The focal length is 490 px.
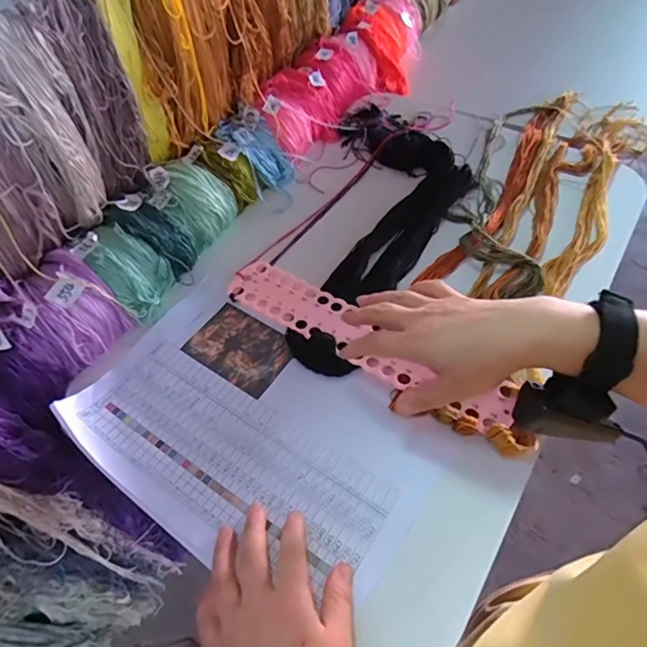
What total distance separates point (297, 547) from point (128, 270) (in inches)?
11.25

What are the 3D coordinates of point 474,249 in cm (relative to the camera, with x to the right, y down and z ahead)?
(15.7, -7.7, 50.4)

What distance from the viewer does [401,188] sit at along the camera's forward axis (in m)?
0.614

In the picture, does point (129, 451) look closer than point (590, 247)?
Yes

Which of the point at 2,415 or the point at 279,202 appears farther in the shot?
the point at 279,202

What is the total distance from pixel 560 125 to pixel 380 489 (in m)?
0.554

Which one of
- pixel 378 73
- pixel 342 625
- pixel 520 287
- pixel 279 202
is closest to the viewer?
pixel 342 625

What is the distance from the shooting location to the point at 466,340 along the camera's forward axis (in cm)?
34.6

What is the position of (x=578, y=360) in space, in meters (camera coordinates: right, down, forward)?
(0.168, 0.024, 0.321)

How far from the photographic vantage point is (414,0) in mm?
777

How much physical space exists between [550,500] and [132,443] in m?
1.204

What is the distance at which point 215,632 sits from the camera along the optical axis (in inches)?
12.55

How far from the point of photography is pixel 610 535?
1.213 metres

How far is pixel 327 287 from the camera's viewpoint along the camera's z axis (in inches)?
19.51

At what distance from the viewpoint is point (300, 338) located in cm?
45.8

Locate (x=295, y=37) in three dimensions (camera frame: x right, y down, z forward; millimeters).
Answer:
(-36, -373, 633)

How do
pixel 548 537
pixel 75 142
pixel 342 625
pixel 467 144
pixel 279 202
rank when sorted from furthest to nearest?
pixel 548 537 → pixel 467 144 → pixel 279 202 → pixel 75 142 → pixel 342 625

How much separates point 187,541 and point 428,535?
18.3cm

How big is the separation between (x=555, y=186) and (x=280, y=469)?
1.471 feet

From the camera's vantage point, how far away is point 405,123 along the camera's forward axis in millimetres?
656

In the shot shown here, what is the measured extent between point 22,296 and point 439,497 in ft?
1.269

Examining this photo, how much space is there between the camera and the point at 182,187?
499 millimetres
